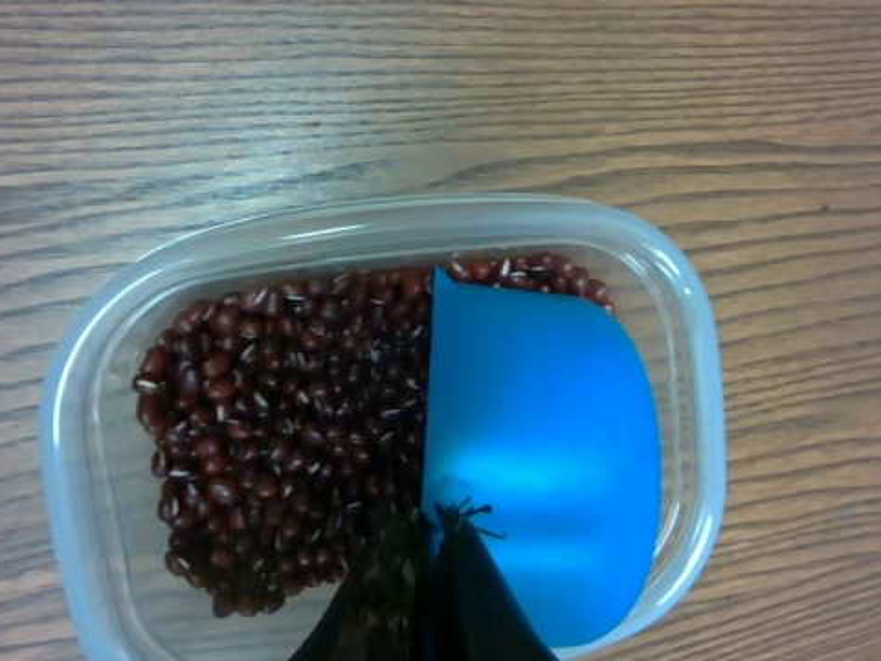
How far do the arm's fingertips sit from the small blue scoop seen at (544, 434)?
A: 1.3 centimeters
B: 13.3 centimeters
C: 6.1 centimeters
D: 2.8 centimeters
D

